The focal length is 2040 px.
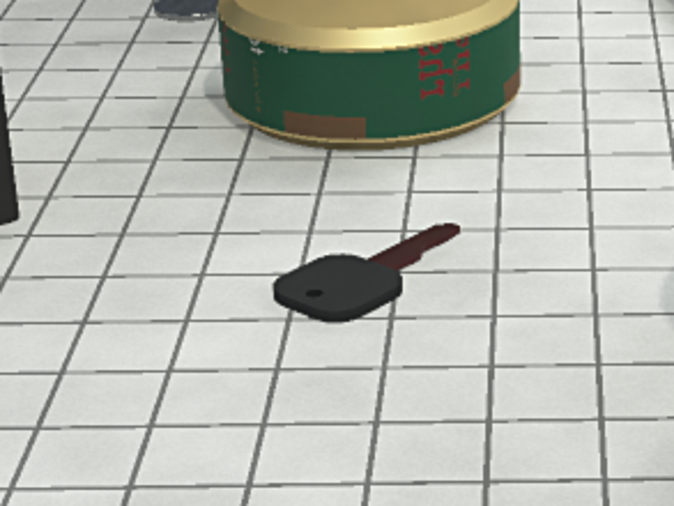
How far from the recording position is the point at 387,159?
0.552 meters

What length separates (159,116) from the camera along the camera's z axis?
589 mm

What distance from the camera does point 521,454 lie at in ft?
1.352

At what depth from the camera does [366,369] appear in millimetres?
448

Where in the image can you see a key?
(355, 279)

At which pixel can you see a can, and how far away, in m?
(369, 44), 0.541 m

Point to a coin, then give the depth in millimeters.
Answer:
(187,5), 670 millimeters
